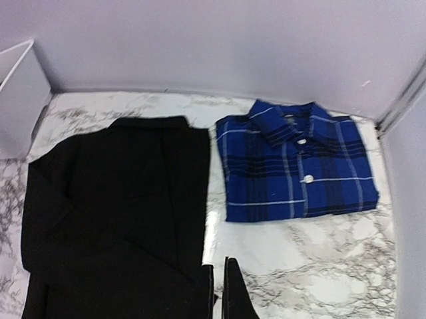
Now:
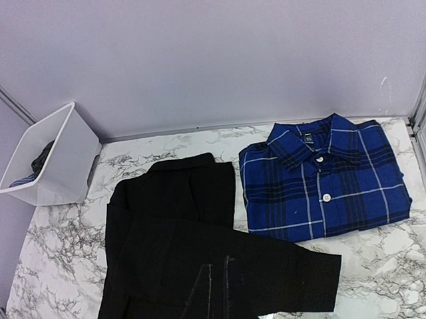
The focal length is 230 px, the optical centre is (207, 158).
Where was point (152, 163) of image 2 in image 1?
[114, 119]
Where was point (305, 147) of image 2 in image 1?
[289, 127]
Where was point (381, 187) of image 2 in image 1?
[356, 177]
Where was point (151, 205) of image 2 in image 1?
[109, 168]
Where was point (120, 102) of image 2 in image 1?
[88, 46]
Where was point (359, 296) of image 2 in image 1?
[333, 277]
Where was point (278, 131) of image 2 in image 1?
[261, 107]
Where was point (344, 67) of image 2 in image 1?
[336, 61]
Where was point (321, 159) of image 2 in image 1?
[303, 141]
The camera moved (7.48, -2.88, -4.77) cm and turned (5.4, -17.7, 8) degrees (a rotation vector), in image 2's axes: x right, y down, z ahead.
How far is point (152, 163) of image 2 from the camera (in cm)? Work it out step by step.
In image 1: (114, 119)
Lens distortion: too large to triangulate
Estimated depth: about 55.7 cm
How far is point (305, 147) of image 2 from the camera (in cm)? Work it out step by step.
In image 1: (289, 127)
Lens distortion: too large to triangulate
Estimated depth: about 37.3 cm
